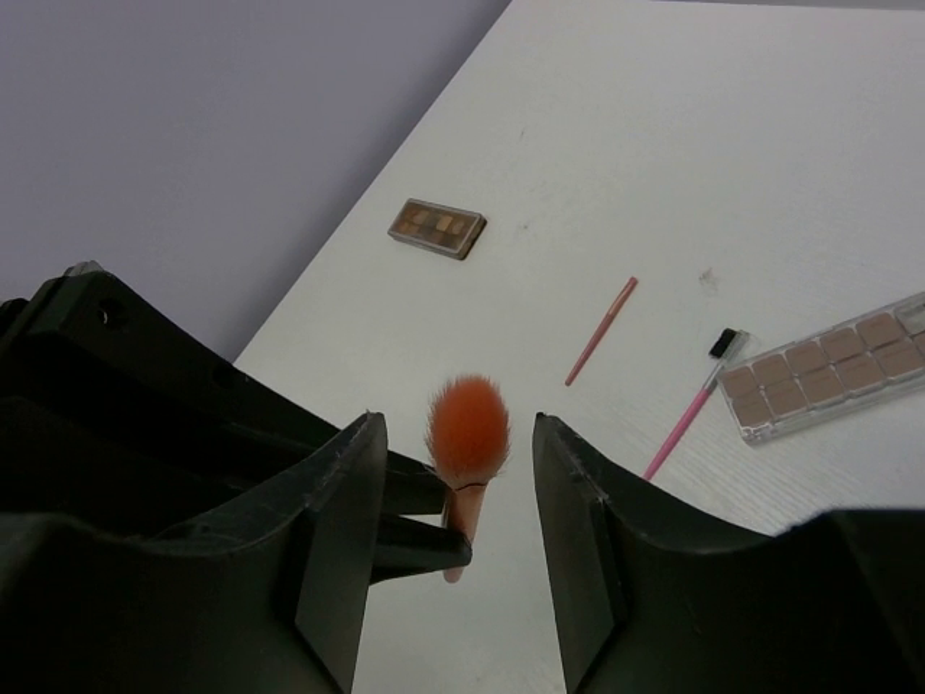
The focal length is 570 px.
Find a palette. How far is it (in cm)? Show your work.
Position in the image: (865, 360)
Edges: (819, 333), (848, 410)
Size in pixels = sqrt((848 - 819)^2 + (410 - 333)^2) = 82 px
Real size ≈ 5.0 cm
Depth = focal length * real size / size in pixels = 570 * 5.0 / 82 = 34.8 cm
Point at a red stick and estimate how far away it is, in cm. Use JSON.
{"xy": [630, 285], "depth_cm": 46.1}
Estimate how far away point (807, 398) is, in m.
0.345
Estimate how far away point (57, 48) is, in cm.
54.8
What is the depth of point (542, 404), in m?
0.462
